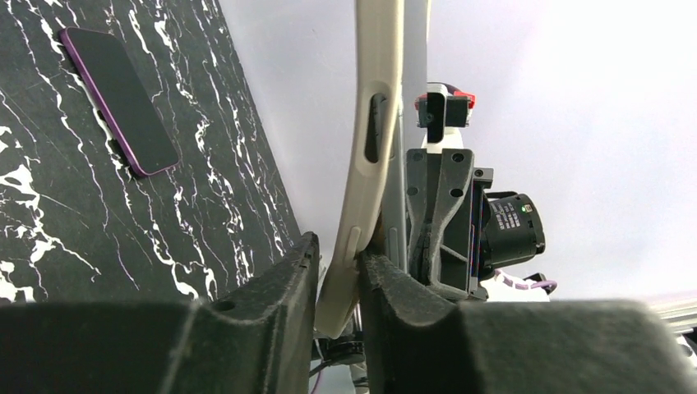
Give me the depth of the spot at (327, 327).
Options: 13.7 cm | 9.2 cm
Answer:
13.7 cm
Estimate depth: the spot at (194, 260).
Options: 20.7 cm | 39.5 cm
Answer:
39.5 cm
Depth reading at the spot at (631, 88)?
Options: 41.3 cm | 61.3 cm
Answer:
61.3 cm
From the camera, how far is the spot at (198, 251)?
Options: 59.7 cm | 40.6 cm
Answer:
40.6 cm
